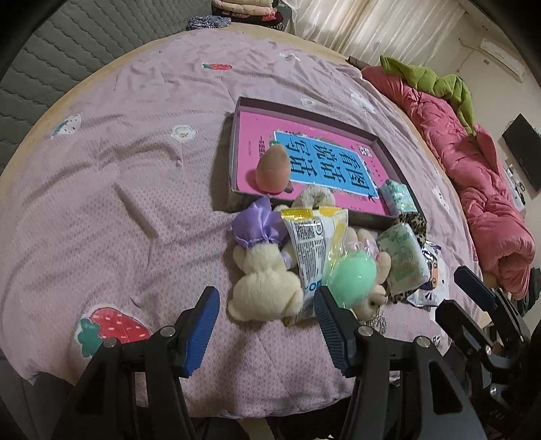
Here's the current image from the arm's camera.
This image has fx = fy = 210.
In the actual world, the peach egg-shaped sponge at (272, 168) is how far from the spot at (300, 227)? I need it in mm.
About 85 millimeters.
I want to know how far the spot at (320, 231) is from the camera. I need it in mm.
About 169 millimeters.
I'd like the distance from the camera to the peach egg-shaped sponge at (272, 168). I need it in mm.
About 214 millimeters.
Ranking the spot at (300, 227) and the spot at (370, 247) by distance from the camera, which comes out farther?
The spot at (370, 247).
How far is the spot at (136, 337) to the spot at (377, 300)? I need it in mm.
About 231 millimeters.
